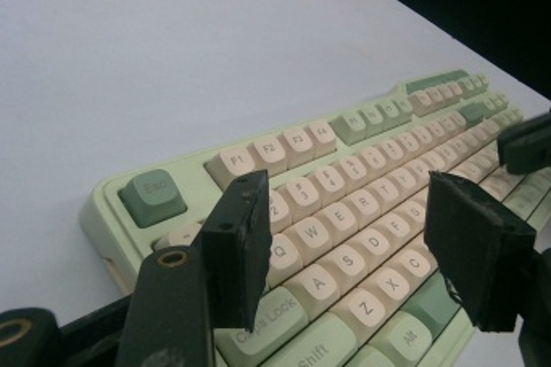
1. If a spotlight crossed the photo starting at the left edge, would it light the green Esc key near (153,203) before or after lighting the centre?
Before
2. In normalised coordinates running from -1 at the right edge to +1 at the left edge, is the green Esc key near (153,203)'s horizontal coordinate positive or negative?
Positive
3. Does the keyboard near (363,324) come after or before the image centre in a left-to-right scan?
After
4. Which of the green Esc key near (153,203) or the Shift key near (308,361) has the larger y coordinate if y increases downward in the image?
The Shift key
